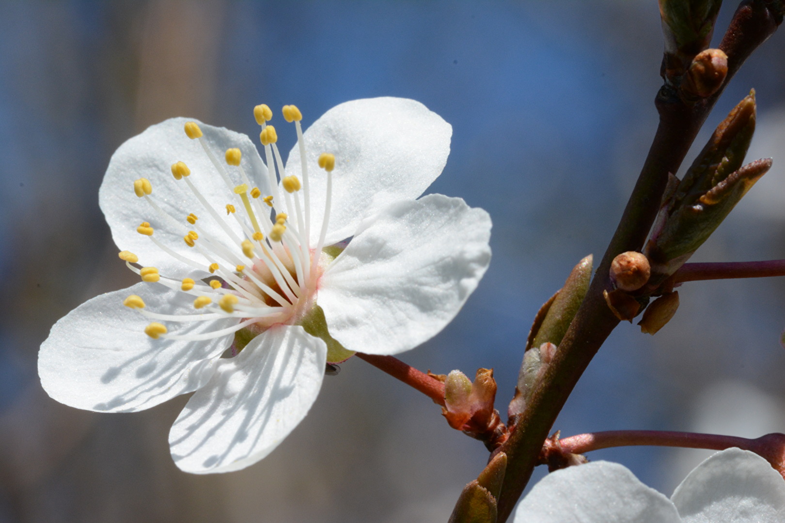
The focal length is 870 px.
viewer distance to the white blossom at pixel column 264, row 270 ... 5 cm
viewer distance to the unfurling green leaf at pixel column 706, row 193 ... 3 cm
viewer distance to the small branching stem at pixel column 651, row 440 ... 4 cm
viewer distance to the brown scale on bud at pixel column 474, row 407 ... 4 cm
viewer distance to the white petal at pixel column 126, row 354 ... 5 cm
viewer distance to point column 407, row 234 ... 4 cm
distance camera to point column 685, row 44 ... 4 cm
